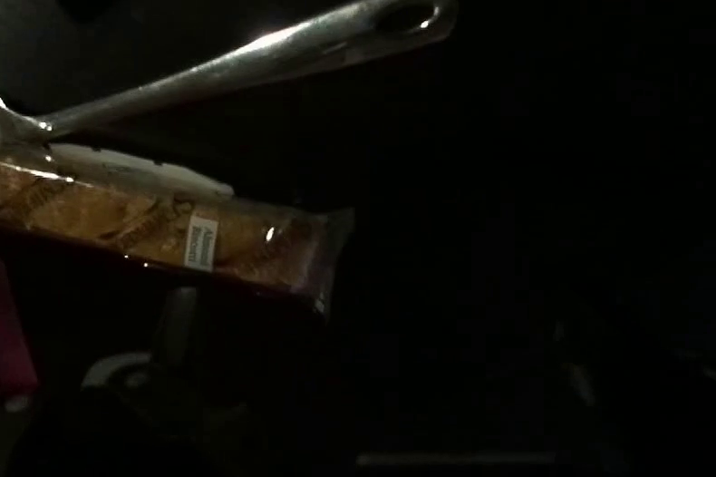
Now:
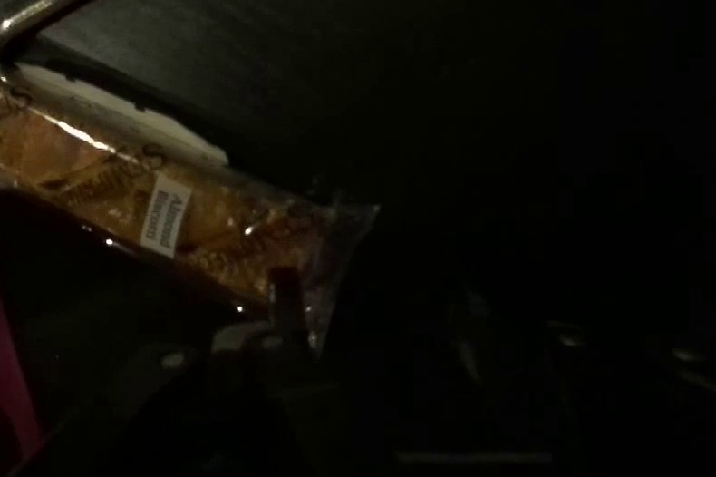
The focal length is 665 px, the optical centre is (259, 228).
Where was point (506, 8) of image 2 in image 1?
[429, 167]
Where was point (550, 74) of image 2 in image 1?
[454, 209]
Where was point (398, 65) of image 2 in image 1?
[356, 191]
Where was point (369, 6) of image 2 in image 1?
[339, 152]
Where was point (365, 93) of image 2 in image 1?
[332, 205]
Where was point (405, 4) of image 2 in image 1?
[364, 154]
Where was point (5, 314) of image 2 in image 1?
[21, 330]
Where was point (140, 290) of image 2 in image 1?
[145, 318]
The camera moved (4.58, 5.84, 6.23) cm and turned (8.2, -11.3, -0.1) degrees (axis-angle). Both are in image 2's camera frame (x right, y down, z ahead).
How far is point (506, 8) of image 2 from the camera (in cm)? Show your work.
Same point in image 1: (429, 167)
Lens distortion: small
With the camera's turn undone = (429, 167) rotated by (-8.2, 11.3, 0.1) degrees = (578, 262)
Shift in y = 262 - 8 = 254 px
Pixels from centre = 262 - 228 = 34 px
Depth = (focal length * move down - pixels from centre * move ahead) / shift = (665 * 5.84 - 34 * 6.23) / 254 = (3883.6 - 211.82) / 254 = 3671.78 / 254 = 14.5 cm
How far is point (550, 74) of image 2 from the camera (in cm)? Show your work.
Same point in image 1: (454, 209)
Lens distortion: small
With the camera's turn undone = (454, 209) rotated by (-8.2, 11.3, 0.1) degrees = (609, 308)
Shift in y = 308 - 74 = 234 px
Pixels from centre = 308 - 228 = 80 px
Depth = (focal length * move down - pixels from centre * move ahead) / shift = (665 * 5.84 - 80 * 6.23) / 234 = (3883.6 - 498.4) / 234 = 3385.2 / 234 = 14.5 cm
